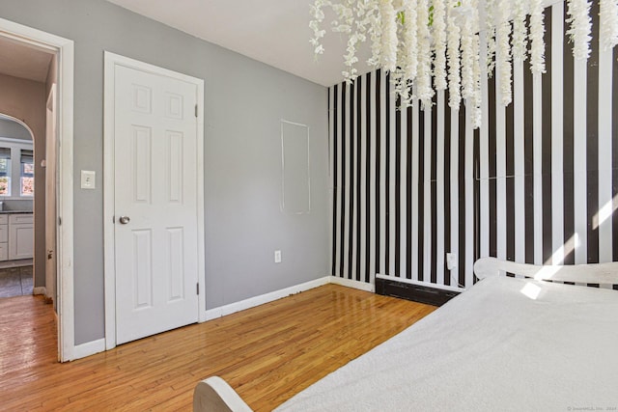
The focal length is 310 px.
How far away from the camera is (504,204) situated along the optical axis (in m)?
2.46

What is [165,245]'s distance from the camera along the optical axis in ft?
7.99

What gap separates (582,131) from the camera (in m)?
2.12

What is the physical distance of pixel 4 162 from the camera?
5.43 metres

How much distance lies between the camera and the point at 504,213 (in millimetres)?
2463

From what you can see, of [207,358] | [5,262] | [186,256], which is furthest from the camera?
[5,262]

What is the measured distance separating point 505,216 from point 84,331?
321 centimetres

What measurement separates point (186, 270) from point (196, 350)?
67cm

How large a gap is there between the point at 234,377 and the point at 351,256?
2114 millimetres

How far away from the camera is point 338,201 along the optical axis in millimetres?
3744

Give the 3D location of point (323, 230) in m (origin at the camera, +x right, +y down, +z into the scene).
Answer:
(0.19, 0.30, 3.83)

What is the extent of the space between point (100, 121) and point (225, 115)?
100 centimetres

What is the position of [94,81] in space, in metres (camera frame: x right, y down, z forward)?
(-1.48, -0.86, 2.11)

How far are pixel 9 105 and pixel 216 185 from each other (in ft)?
8.33

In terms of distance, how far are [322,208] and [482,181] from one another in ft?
5.90

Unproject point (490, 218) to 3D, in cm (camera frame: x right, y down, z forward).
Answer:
(151, 10, 255)

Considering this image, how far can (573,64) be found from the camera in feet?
7.09

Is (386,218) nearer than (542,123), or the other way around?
(542,123)

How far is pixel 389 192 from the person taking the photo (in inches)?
127

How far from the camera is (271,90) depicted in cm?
321

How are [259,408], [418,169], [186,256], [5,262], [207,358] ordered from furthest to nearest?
[5,262] → [418,169] → [186,256] → [207,358] → [259,408]

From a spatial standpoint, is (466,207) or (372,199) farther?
(372,199)

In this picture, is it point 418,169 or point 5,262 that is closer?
point 418,169
